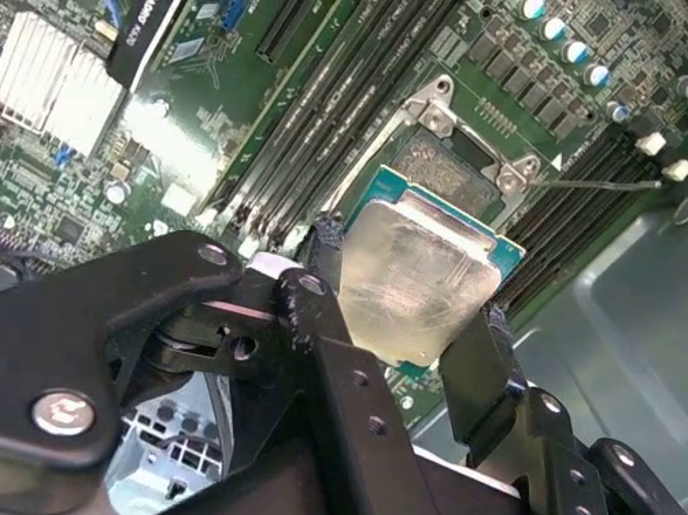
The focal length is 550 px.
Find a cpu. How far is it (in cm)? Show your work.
Location: (417, 281)
Endpoints: (343, 236), (471, 316)
Apparent size = √((471 - 343)² + (316 - 236)²) = 151 px
True size ≈ 4.2 cm
Distance from the camera = focal length · true size / apparent size = 550 · 4.2 / 151 = 15.3 cm
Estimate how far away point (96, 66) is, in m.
0.220
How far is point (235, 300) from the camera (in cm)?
10.6
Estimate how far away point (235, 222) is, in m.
0.262
